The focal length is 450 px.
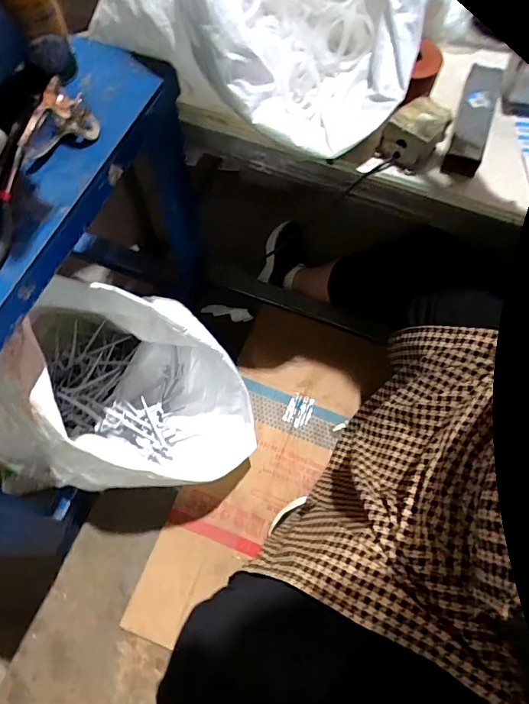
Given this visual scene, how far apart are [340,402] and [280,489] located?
0.217 meters

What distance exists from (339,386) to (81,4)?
0.888 m

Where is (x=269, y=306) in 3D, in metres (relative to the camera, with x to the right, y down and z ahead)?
(0.011, -0.103, 1.016)

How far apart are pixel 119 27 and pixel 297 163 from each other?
0.289m

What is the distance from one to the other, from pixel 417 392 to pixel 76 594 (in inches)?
26.53

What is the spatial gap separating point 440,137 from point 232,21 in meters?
0.314

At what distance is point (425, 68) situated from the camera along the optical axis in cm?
62.3

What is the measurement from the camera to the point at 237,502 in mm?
854

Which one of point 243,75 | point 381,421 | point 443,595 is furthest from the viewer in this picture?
point 381,421

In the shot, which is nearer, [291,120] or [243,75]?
[243,75]

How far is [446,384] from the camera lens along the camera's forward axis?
1.953 ft

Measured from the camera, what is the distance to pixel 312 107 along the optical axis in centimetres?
59.3

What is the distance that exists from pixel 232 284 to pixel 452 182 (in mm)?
568

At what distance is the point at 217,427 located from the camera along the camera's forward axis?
2.738 ft

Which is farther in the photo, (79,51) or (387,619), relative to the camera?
(79,51)

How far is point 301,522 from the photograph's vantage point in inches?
25.03

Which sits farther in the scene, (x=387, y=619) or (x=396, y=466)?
(x=396, y=466)

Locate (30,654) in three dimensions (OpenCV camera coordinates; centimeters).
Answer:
(-38.9, 50.5, 74.7)

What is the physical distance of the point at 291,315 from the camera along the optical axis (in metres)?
1.007

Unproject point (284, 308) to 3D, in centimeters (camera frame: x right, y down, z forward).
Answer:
(4.6, -9.8, 101.5)

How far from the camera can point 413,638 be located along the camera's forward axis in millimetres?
433

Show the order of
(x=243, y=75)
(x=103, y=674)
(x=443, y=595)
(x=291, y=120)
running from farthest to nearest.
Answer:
1. (x=103, y=674)
2. (x=291, y=120)
3. (x=243, y=75)
4. (x=443, y=595)

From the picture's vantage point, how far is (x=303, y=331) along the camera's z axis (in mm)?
991
